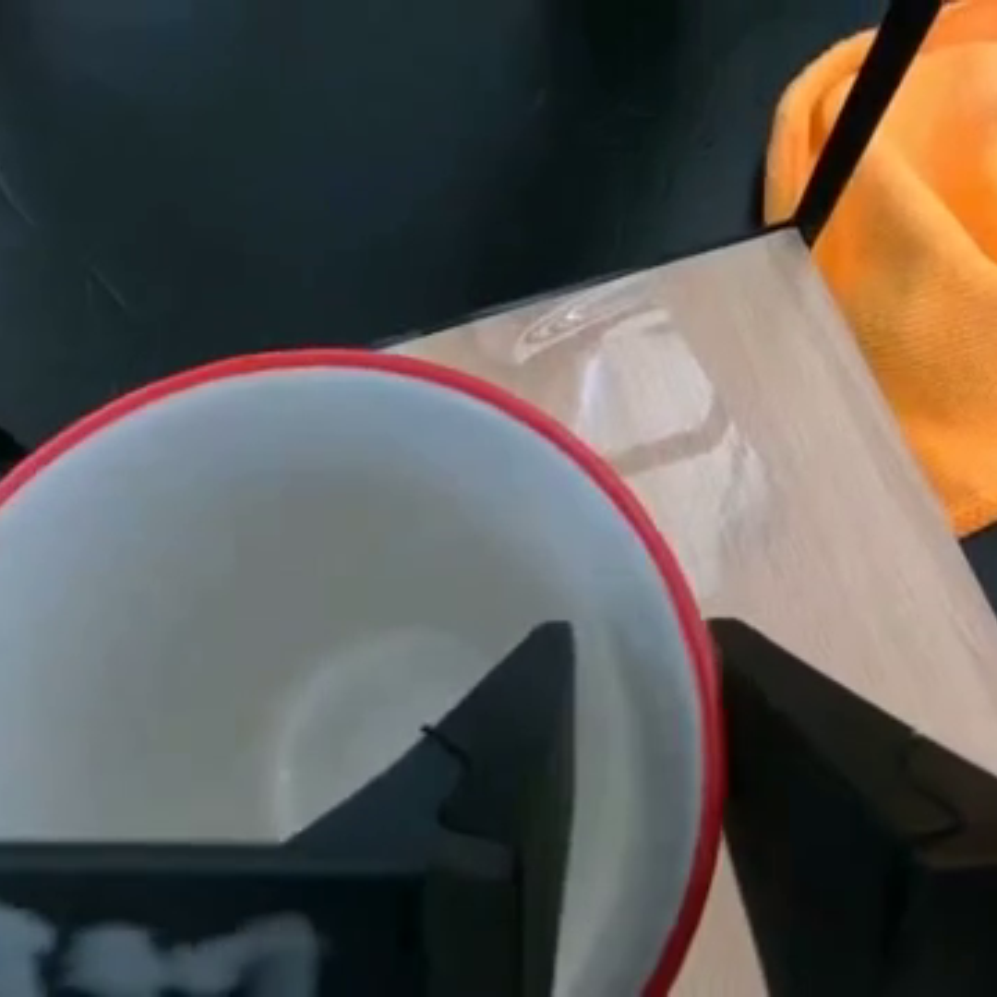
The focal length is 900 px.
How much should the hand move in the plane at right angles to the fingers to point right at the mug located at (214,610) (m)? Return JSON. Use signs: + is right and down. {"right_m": -0.054, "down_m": -0.002}
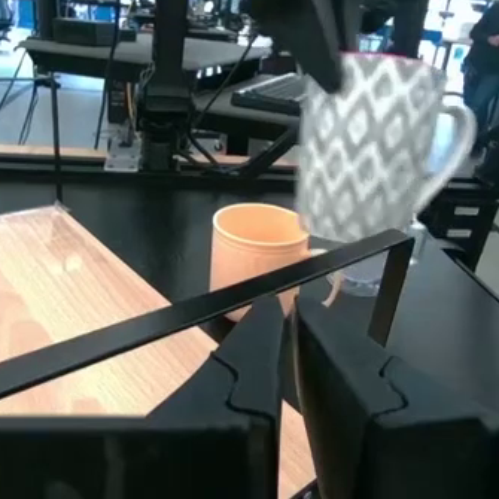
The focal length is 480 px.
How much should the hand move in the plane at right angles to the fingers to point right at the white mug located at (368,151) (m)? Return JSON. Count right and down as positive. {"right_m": 0.059, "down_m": -0.008}
